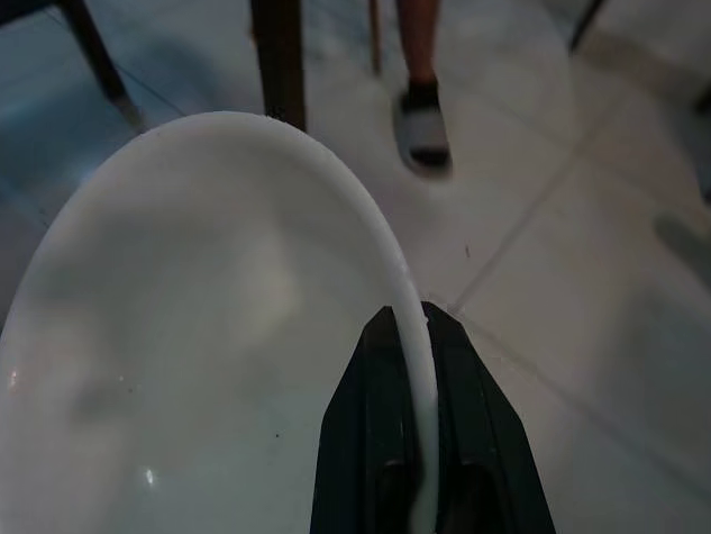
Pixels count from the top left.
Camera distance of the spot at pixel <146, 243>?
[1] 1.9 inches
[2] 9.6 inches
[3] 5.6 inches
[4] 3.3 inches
[3]
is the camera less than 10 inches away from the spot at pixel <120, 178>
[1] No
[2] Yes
[2]
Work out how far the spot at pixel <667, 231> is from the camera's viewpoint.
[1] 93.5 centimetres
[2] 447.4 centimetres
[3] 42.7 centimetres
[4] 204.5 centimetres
[1]
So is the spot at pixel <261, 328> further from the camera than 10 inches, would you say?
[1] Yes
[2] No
[2]
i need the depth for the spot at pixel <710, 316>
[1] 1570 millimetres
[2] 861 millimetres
[2]
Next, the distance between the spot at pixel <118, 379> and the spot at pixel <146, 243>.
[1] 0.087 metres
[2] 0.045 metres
[2]
